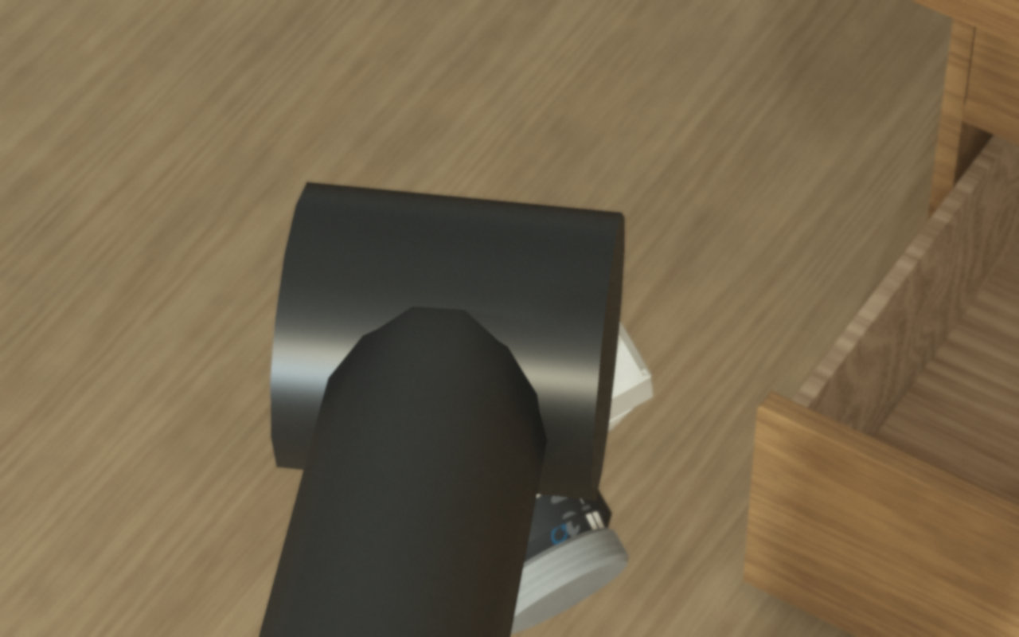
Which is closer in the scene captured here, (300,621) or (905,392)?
(300,621)

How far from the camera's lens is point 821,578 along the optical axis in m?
1.635

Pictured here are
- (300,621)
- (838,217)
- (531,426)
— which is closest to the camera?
(300,621)

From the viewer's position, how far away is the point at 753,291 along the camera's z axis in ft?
5.930

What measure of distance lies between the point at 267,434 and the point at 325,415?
641mm

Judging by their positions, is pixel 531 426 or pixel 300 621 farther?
pixel 531 426

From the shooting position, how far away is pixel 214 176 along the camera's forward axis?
185.9 centimetres

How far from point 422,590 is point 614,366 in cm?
20.1

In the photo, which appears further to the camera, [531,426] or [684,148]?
[684,148]

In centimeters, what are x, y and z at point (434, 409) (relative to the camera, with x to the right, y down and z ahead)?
(-2.2, 2.7, 108.4)

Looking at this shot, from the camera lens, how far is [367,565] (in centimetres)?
102.7

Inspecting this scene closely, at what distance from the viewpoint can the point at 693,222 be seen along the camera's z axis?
1.839 meters

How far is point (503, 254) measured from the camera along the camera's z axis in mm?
1132

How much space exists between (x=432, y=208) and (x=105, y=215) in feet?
2.343

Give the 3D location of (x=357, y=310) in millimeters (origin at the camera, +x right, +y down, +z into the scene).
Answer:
(-47, -2, 1126)

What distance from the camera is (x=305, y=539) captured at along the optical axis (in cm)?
105.0

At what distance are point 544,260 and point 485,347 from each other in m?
0.036

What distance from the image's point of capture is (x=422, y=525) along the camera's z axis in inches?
41.06

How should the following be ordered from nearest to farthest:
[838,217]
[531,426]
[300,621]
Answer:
[300,621], [531,426], [838,217]

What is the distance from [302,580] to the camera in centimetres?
103.2

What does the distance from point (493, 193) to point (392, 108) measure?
0.080m

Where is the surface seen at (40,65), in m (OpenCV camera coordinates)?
(-0.246, -0.133, 1.913)

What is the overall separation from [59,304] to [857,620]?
436 mm
